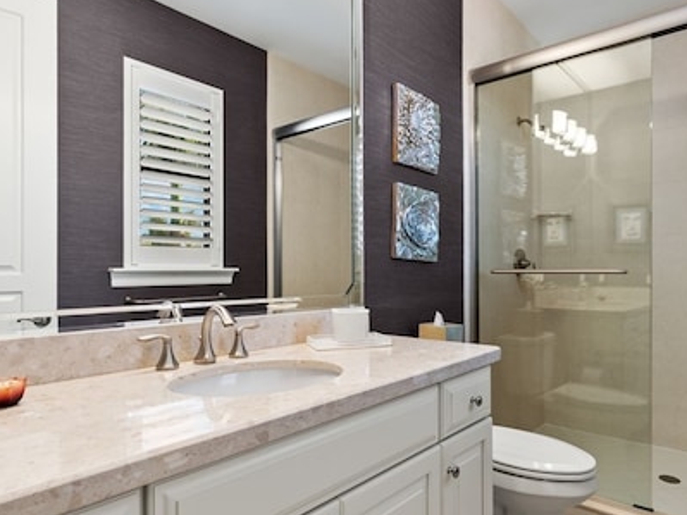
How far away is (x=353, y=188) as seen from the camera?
1.72 m

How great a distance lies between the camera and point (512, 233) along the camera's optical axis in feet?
8.27

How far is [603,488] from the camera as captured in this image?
1953mm

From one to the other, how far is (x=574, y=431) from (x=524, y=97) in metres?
1.83

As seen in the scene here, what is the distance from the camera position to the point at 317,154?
5.26 ft

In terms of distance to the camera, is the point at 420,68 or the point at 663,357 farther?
the point at 663,357

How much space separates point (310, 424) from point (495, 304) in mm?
1905

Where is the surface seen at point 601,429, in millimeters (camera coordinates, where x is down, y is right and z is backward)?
(903, 1357, -2304)

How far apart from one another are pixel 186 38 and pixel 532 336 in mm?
2210

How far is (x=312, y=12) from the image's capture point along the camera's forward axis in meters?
1.60

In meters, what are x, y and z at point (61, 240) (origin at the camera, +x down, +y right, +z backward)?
(-0.03, -0.58, -1.02)

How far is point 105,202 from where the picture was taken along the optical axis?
3.55 ft

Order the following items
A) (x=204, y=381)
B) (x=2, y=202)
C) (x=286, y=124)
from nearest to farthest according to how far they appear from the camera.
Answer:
(x=2, y=202), (x=204, y=381), (x=286, y=124)

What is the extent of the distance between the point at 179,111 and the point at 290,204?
1.37 feet

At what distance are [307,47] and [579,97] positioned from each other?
1.57 meters

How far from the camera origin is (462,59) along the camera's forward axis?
7.76 feet

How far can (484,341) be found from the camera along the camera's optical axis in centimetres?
243

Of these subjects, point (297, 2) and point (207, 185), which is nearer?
point (207, 185)

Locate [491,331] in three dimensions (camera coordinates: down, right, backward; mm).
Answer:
(405, 813, -2460)

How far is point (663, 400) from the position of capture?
8.37 feet

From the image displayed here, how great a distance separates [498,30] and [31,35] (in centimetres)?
240

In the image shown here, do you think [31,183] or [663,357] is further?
[663,357]

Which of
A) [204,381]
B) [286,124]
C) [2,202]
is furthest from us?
[286,124]
